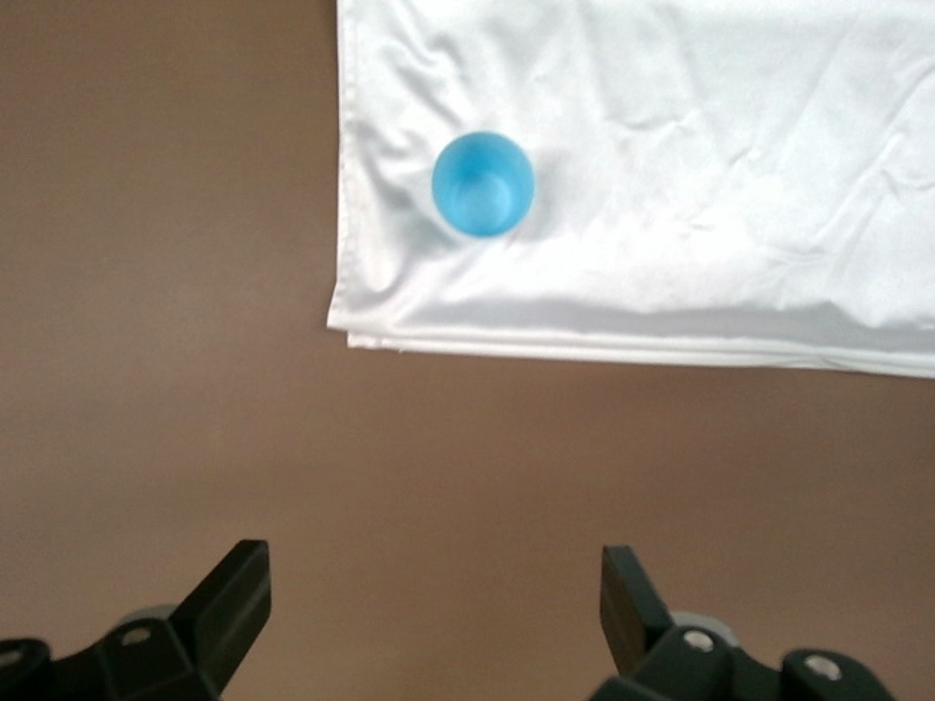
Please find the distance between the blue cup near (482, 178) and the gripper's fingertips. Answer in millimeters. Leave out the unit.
383
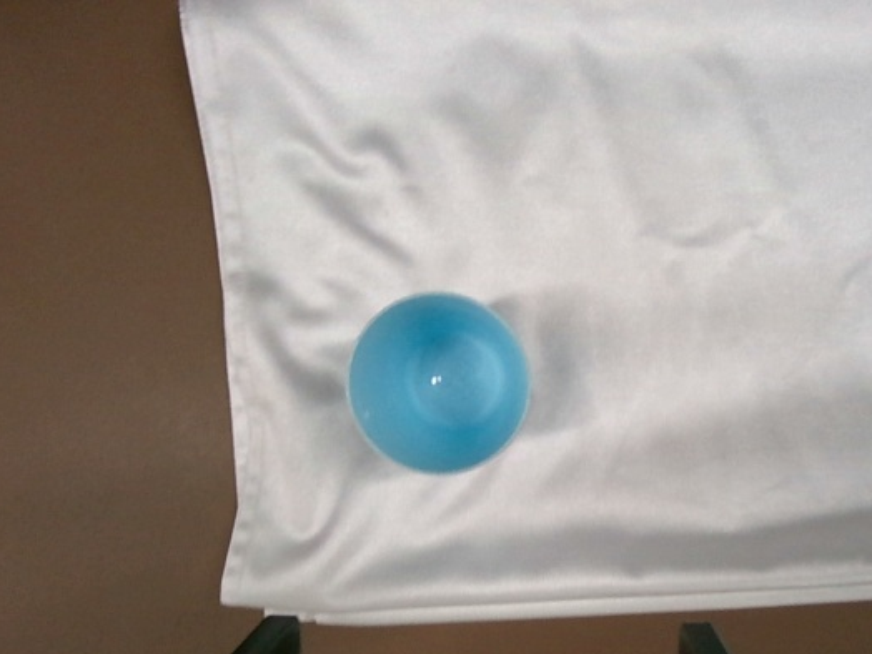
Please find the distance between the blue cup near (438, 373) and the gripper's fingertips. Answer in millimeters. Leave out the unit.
201
